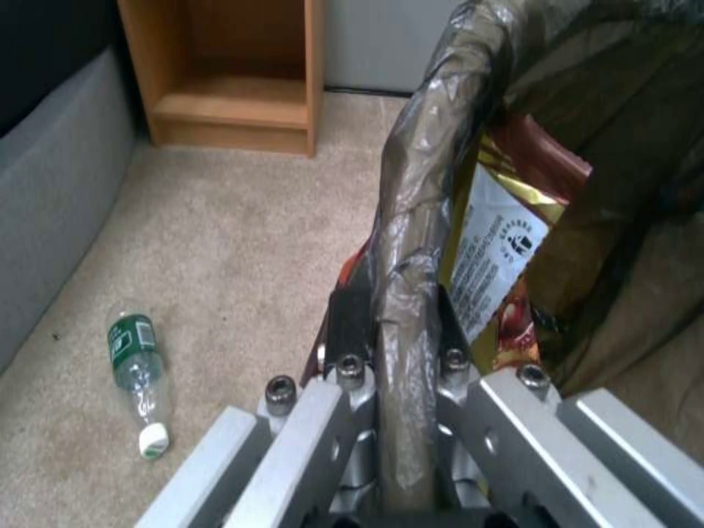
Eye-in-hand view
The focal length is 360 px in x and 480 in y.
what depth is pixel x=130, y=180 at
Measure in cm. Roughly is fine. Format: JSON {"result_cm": 83}
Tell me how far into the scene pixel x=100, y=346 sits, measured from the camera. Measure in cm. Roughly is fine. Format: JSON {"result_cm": 57}
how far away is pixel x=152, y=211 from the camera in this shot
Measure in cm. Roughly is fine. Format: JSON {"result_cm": 77}
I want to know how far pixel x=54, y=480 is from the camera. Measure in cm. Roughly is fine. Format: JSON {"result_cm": 45}
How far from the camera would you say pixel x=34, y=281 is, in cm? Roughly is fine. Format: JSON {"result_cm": 57}
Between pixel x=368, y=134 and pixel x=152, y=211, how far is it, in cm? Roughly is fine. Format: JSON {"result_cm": 58}
